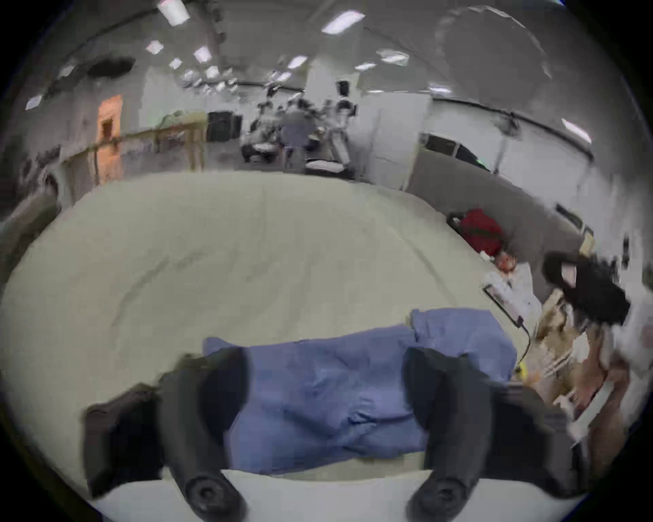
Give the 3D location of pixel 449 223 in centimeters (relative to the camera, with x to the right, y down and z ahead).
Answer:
(62.5, -19.7, 84.8)

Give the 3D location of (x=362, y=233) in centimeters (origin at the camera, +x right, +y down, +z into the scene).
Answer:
(10.1, -8.0, 53.4)

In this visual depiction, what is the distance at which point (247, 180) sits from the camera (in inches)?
30.40

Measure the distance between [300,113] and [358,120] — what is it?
5.281ft

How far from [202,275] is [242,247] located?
0.346 feet

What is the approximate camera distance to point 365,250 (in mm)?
453

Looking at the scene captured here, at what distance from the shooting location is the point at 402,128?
2381 millimetres

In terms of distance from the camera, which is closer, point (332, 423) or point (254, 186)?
point (332, 423)

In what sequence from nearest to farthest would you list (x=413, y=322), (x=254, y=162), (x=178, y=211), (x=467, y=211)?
(x=413, y=322) → (x=178, y=211) → (x=467, y=211) → (x=254, y=162)

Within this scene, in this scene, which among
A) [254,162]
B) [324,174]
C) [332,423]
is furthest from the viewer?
[254,162]

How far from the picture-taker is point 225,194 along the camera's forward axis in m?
0.59

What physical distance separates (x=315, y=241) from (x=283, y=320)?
229mm

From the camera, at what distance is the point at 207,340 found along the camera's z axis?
0.19m

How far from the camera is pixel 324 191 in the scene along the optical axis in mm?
821

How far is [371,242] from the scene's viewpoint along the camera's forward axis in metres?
0.50

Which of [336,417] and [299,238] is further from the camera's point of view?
[299,238]

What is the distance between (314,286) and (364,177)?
138.78 inches

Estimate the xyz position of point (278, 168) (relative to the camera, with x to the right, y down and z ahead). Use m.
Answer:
(-0.901, -1.725, 3.236)

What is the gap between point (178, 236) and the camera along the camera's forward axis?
1.107 ft

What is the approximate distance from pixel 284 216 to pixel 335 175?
2.12 meters

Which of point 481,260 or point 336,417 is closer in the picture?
point 336,417

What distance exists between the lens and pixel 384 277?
380 millimetres

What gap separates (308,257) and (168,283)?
0.26m
